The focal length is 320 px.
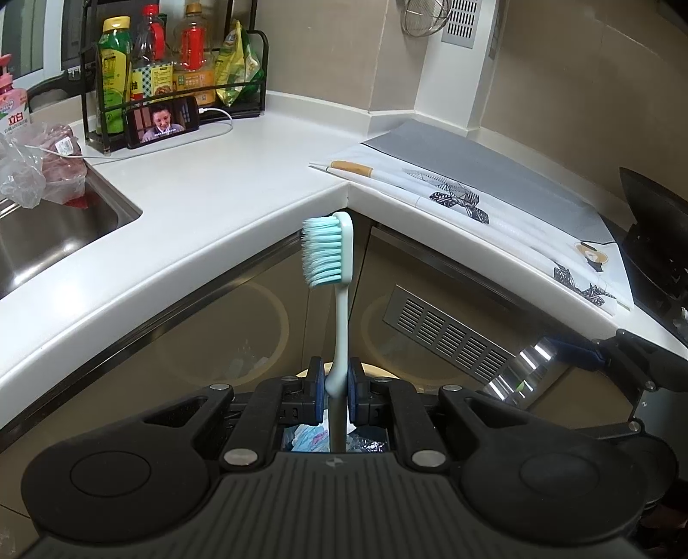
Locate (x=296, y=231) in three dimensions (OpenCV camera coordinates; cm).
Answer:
(-5.0, -7.4, 36.0)

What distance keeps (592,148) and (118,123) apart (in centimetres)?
104.8

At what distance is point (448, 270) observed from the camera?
403mm

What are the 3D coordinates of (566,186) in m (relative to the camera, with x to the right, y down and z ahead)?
(0.597, -0.290, 0.660)

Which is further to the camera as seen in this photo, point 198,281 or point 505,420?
point 198,281

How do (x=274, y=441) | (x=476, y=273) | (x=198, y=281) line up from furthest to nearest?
(x=476, y=273) → (x=198, y=281) → (x=274, y=441)

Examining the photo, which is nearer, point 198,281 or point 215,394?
point 215,394

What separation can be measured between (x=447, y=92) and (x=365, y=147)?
0.34 metres

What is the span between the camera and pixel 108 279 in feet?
0.70

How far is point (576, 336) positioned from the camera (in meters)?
0.29

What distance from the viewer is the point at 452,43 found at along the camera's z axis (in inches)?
21.87

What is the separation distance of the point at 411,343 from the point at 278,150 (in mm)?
377

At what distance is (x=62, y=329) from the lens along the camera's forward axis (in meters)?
0.17

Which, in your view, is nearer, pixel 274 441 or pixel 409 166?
pixel 274 441

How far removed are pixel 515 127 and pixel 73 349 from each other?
3.176ft

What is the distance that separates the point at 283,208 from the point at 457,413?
28.7 cm

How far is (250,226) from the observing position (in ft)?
0.96

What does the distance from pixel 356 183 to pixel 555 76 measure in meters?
0.67

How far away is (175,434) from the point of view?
63mm

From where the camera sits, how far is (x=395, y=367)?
1.824ft

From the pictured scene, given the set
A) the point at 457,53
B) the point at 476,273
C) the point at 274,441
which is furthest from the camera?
the point at 457,53

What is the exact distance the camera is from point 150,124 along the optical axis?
45.4 cm

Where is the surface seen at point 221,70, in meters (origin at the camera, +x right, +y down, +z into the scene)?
(-0.256, -0.492, 0.540)
